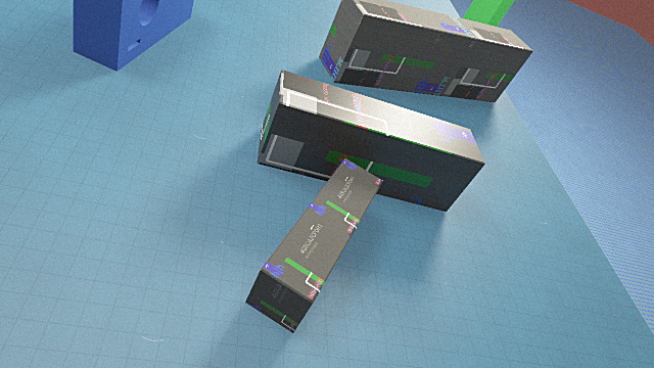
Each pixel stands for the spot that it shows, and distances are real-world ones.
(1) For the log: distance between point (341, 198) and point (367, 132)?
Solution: 5.5 cm.
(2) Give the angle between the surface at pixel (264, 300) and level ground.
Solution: 90 degrees.
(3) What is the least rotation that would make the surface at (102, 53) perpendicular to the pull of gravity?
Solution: 90 degrees.
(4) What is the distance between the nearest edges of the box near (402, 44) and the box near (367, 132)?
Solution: 10.4 cm.
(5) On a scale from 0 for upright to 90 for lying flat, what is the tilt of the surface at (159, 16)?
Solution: 1 degree.
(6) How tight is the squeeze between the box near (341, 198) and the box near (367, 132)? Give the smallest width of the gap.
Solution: 0.7 cm.
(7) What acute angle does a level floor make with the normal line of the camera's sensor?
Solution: 40 degrees.
